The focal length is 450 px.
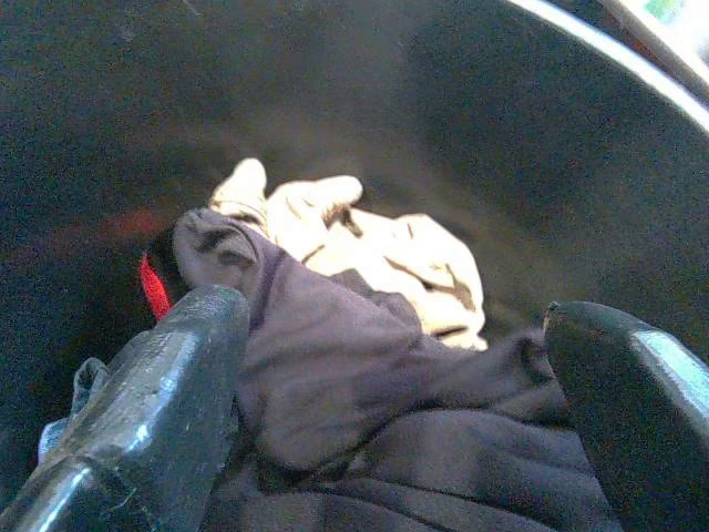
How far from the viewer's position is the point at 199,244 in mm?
228

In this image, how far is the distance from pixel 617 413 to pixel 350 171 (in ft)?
0.857

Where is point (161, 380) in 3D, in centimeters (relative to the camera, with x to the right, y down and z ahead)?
(-2.8, 1.7, 6.3)

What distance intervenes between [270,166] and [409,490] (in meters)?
0.231

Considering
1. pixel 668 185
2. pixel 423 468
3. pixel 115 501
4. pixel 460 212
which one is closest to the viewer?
pixel 115 501

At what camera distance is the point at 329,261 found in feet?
0.951

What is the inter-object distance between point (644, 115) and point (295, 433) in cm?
19.7

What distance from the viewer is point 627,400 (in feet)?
0.239

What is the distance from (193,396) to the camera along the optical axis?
66mm

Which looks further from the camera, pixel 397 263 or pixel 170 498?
pixel 397 263

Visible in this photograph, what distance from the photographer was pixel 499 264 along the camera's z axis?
284mm

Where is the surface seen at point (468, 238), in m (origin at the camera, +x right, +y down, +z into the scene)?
(0.072, -0.016, 0.294)

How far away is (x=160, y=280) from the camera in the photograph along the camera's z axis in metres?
0.230

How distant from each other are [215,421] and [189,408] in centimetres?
1.2

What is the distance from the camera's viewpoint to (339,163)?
31.2cm

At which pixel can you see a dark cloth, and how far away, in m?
(366, 421), 0.197 m

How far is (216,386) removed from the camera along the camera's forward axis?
0.246 ft

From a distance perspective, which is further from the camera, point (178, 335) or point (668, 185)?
point (668, 185)
